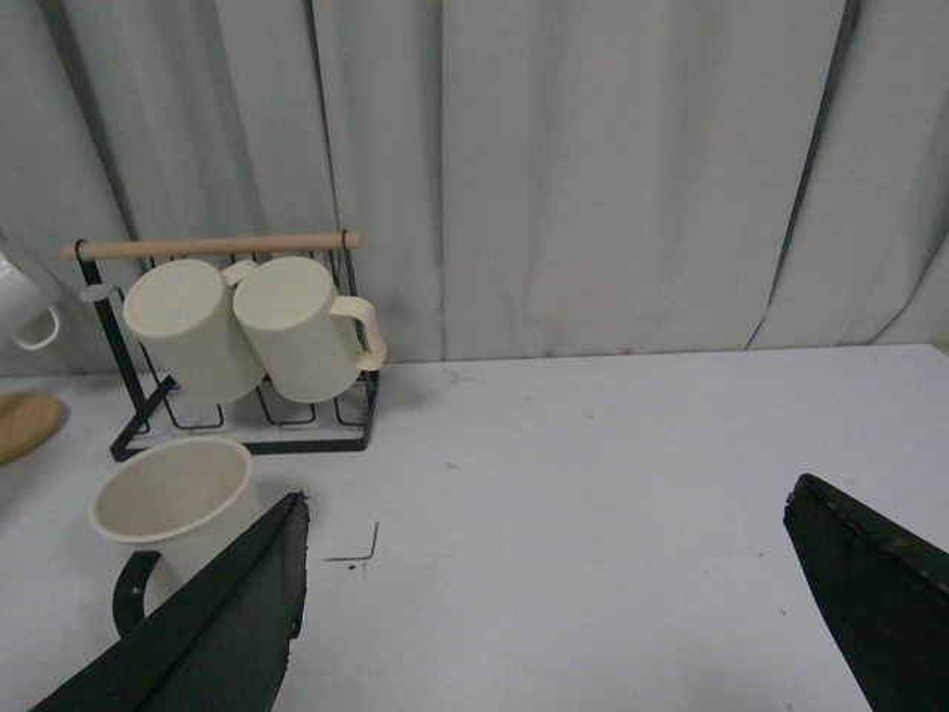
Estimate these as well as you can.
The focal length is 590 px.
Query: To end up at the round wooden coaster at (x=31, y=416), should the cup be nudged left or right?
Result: left
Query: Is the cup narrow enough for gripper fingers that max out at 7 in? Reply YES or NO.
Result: YES
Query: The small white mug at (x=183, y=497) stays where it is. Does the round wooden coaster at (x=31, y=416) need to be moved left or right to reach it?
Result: right
